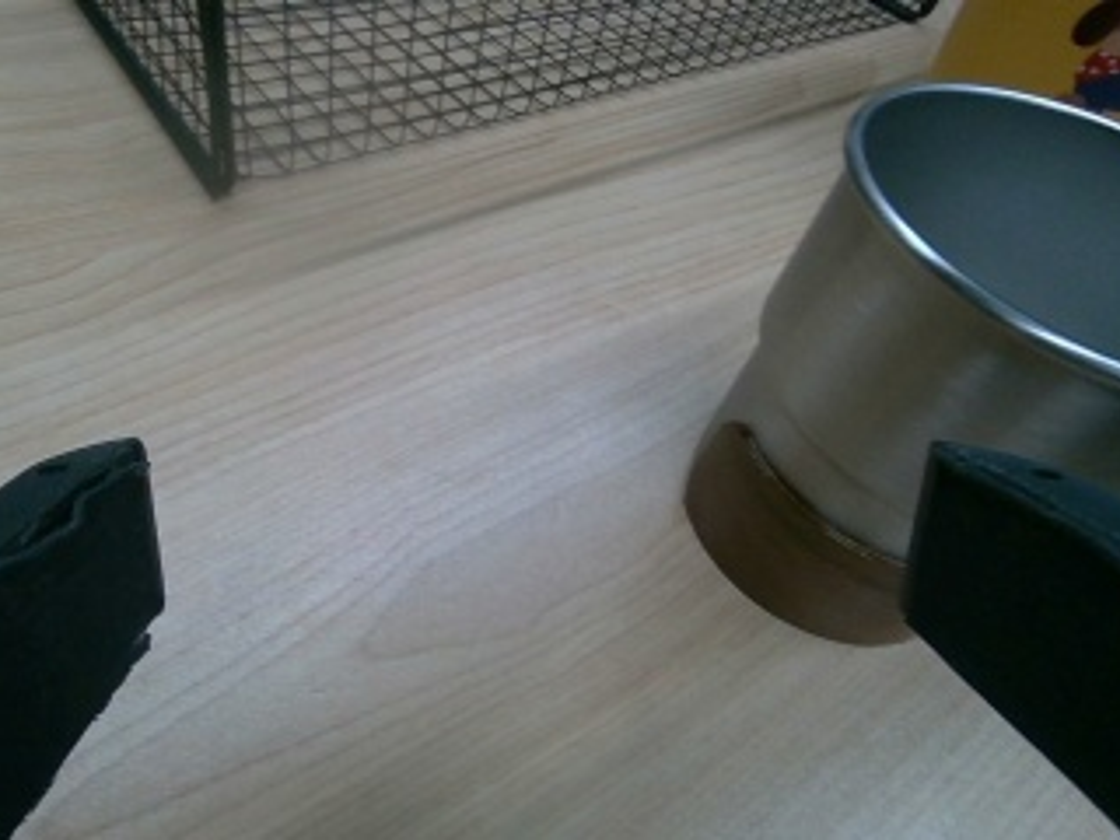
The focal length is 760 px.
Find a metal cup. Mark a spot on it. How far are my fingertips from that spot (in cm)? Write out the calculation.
Where the fingertips would meet: pixel (516, 470), depth ≈ 11.4 cm
Metal cup: pixel (971, 330), depth ≈ 10.2 cm
Forward = object depth - fingertip depth = 10.2 - 11.4 = -1.2 cm
Right of the fingertips ≈ 6.1 cm
Down from the fingertips ≈ -2.0 cm
Total distance = √(forward² + right² + down²) = √((-1.2)² + 6.1² + (-2.0)²) = 6.5 cm
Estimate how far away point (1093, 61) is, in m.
0.22
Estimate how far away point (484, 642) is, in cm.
15.2
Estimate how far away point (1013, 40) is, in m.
0.23
